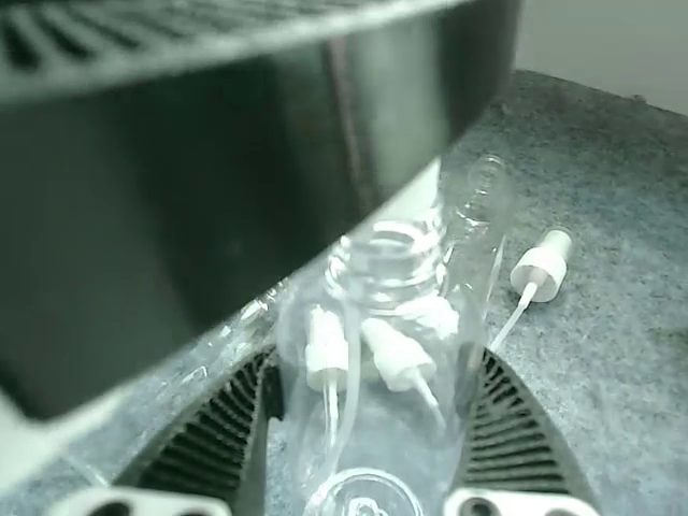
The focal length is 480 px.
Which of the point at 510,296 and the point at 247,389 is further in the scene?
the point at 510,296

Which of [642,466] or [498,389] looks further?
[642,466]

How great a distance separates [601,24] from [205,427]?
1.300 feet

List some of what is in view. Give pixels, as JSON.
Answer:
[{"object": "clear bottle", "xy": [371, 431]}]

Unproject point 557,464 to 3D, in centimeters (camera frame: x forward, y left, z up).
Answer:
(7.9, -3.3, -3.4)

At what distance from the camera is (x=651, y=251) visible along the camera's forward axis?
10.68 inches

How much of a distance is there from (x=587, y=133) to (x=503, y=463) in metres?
0.322

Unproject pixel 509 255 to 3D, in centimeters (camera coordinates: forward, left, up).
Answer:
(26.4, -8.3, 0.2)

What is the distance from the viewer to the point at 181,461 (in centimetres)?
7.9

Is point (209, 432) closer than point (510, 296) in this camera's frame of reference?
Yes

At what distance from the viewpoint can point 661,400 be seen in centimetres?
21.1

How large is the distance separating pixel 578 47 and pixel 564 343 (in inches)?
10.26

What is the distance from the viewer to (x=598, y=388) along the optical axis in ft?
0.700

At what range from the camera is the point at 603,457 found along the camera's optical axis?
0.634 feet

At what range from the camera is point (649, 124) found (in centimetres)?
35.6

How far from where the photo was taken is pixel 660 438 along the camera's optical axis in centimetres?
19.9

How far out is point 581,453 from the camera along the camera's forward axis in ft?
0.637
